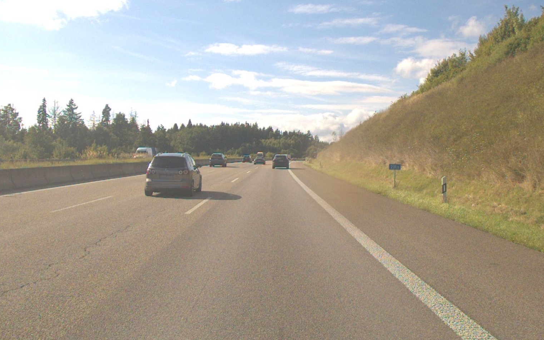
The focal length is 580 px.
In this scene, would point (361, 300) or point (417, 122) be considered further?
point (417, 122)

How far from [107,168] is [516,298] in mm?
34069

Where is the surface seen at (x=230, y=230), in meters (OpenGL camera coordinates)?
(-0.85, -1.18, -11.86)

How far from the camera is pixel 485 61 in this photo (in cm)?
5520

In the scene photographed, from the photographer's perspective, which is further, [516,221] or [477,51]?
[477,51]

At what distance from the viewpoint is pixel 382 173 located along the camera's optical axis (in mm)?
40410

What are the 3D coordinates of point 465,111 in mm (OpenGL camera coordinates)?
(13575, 3918, -40195)

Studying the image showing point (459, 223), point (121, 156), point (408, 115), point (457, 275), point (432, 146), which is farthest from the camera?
point (408, 115)

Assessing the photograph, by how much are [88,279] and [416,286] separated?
4018mm

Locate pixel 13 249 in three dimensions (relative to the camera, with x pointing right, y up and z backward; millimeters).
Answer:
(-4160, -1210, -9344)

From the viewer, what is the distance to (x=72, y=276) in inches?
288

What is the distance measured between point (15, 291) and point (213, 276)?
231 centimetres

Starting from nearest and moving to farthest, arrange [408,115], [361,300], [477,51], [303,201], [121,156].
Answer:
[361,300] < [303,201] < [121,156] < [408,115] < [477,51]

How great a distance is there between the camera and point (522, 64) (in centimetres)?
4138

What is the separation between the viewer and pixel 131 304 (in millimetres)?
6008

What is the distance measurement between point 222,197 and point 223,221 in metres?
7.26

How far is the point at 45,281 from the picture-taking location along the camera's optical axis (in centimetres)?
720

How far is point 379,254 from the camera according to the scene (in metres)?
9.19

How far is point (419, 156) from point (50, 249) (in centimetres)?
2685

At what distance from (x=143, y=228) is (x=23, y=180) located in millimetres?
15212

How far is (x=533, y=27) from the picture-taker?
157 ft

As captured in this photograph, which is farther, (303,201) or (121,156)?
(121,156)

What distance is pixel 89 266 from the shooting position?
7962 mm
